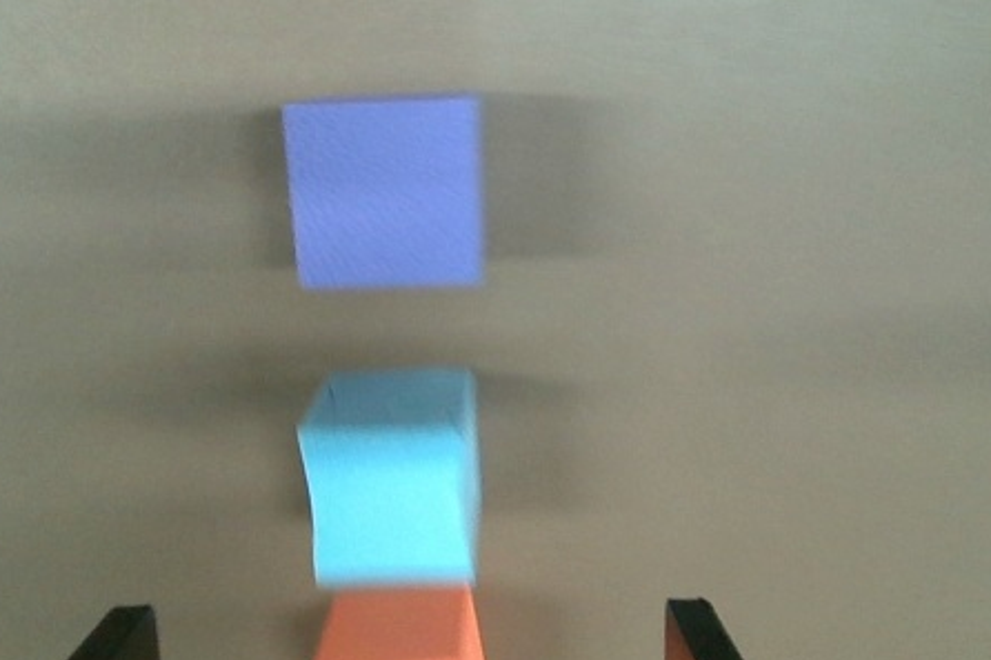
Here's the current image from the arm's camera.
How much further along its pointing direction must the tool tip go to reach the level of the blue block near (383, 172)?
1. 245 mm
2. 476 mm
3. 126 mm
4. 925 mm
3. 126 mm
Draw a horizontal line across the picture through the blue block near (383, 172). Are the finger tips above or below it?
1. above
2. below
2. below
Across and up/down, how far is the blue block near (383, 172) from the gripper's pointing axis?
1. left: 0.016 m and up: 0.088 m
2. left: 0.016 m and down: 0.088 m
1. left: 0.016 m and up: 0.088 m
